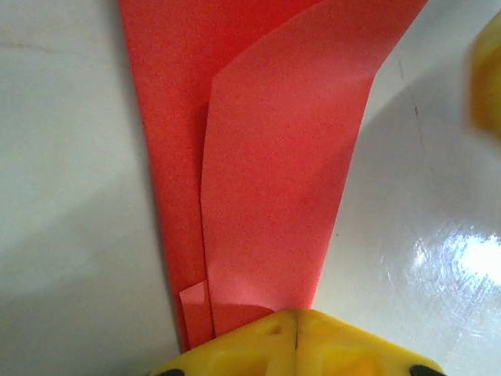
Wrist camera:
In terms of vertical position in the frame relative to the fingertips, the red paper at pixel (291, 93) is further up.
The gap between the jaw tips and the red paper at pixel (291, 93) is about 5.9 centimeters.
